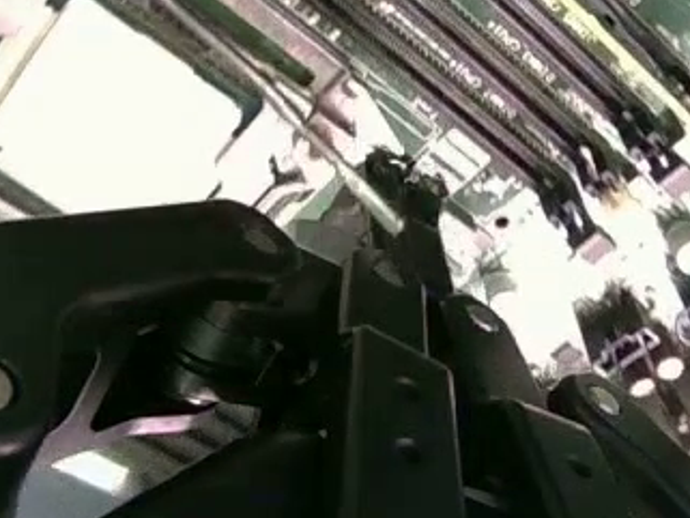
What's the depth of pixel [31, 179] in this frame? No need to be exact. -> 0.17 meters
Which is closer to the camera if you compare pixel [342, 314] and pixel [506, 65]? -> Pixel [342, 314]
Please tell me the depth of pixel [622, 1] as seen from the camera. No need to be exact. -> 0.16 meters
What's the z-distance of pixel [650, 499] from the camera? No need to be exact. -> 0.11 meters
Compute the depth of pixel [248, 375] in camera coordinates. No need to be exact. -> 0.11 meters
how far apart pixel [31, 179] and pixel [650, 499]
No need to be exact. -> 0.13 meters
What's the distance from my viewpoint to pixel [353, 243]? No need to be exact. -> 0.14 meters
